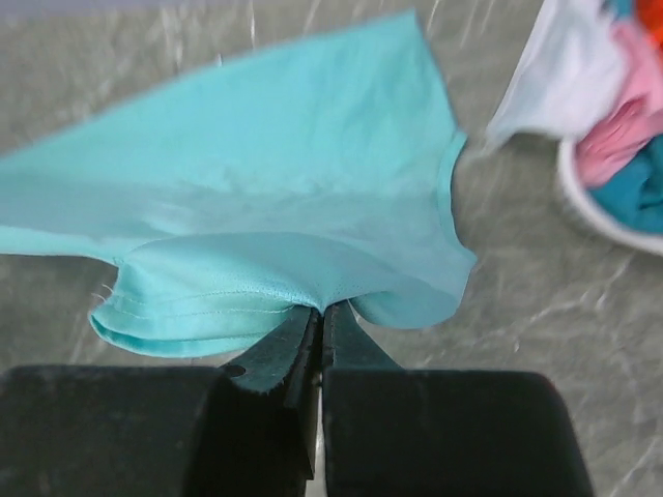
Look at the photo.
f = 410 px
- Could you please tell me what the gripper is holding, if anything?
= The gripper is pinching a piece of turquoise fabric that looks like a garment.
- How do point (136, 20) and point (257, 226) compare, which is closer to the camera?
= point (257, 226)
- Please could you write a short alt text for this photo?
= A dark gripper pinches a turquoise cloth above a grey marbled surface, with a white container of colourful fabrics at the upper right.
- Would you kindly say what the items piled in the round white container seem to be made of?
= They seem to be made of soft fabric.
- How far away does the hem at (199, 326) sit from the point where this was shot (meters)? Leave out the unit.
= 0.164
